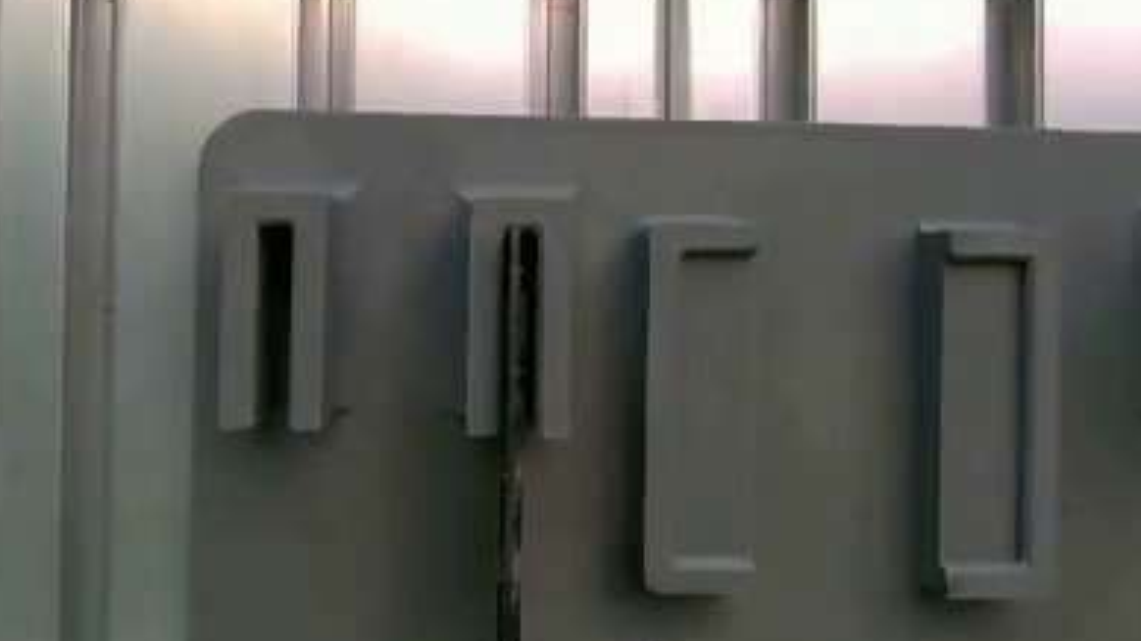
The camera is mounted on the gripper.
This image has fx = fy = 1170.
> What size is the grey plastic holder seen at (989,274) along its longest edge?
58 mm
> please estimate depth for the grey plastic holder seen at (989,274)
184 mm
